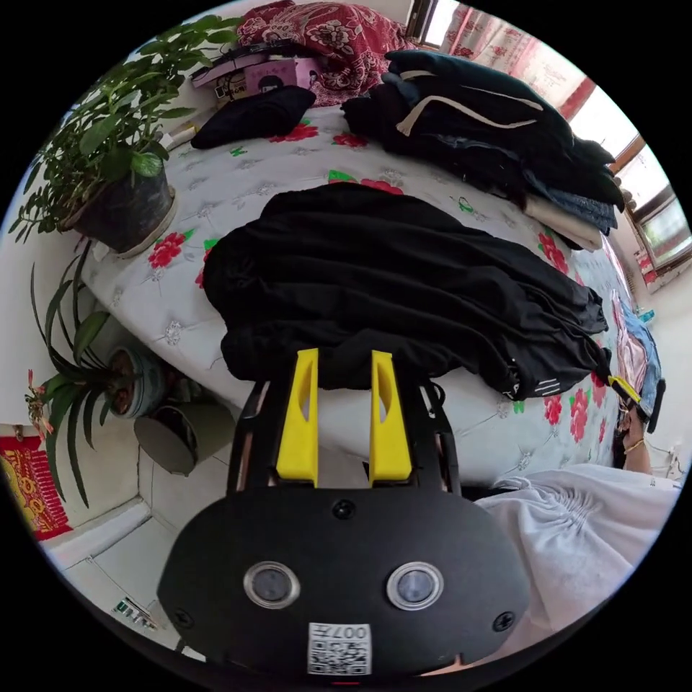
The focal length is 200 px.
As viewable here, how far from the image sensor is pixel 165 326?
20.5 cm

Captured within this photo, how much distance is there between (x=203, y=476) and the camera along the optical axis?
2.738 ft

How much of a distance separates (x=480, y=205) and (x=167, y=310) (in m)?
0.58

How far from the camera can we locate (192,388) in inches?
31.21

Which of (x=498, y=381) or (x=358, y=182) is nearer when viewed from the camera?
(x=498, y=381)

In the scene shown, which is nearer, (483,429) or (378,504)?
(378,504)

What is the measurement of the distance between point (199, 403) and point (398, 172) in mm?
1071

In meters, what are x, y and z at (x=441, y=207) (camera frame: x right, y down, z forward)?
(0.166, -0.252, 0.282)

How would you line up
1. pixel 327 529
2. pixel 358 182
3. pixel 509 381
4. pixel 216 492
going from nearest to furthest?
pixel 327 529 < pixel 509 381 < pixel 358 182 < pixel 216 492

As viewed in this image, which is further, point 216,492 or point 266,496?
point 216,492

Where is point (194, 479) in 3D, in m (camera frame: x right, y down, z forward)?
(-0.876, 0.737, 0.820)

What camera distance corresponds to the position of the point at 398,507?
1.80 inches

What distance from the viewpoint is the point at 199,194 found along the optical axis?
0.810 ft

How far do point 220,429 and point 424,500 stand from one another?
38.56 inches

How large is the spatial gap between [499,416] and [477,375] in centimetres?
7.3

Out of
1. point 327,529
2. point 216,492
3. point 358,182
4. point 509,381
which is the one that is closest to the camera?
point 327,529

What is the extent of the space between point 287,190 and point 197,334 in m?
0.27

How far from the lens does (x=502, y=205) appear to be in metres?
0.32

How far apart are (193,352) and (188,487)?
4.105ft

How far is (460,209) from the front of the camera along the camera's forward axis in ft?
0.95

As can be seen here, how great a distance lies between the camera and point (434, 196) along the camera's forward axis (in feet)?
0.94

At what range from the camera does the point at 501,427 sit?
0.749 feet

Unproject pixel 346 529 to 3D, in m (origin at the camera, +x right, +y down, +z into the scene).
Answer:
(0.000, 0.046, 0.041)
